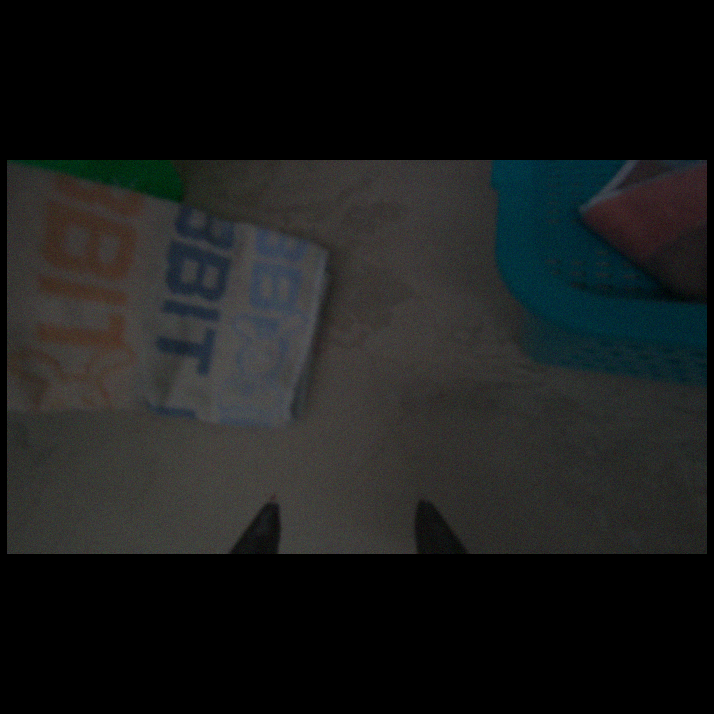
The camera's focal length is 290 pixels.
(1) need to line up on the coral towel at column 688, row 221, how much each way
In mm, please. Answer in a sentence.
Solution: The lateral and vertical move bringing the gripper in line with the coral towel at column 688, row 221 is 195 millimeters right and 79 millimeters up.
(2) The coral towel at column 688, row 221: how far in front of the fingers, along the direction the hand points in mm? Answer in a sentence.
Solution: Along the tool axis, the coral towel at column 688, row 221 sits beyond the tool tip by 114 millimeters.
